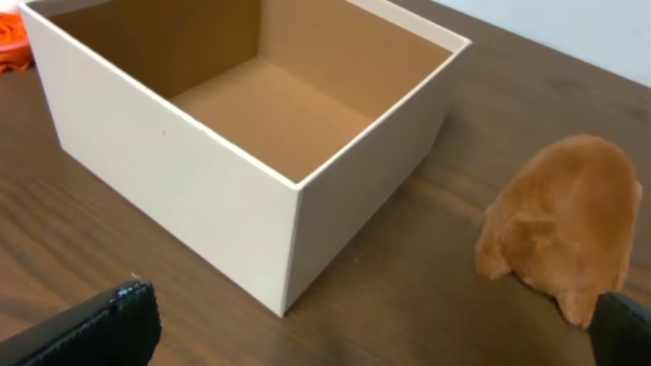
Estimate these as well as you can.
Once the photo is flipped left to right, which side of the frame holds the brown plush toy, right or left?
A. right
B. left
B
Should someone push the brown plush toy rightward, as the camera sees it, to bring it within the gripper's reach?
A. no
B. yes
A
